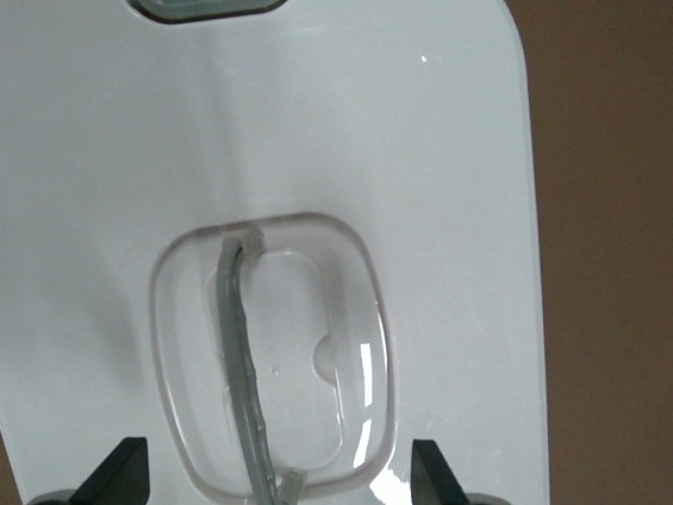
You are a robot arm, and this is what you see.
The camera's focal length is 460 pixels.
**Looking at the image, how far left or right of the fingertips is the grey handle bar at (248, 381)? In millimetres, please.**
left 15 mm

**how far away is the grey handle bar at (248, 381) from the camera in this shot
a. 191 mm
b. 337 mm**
a

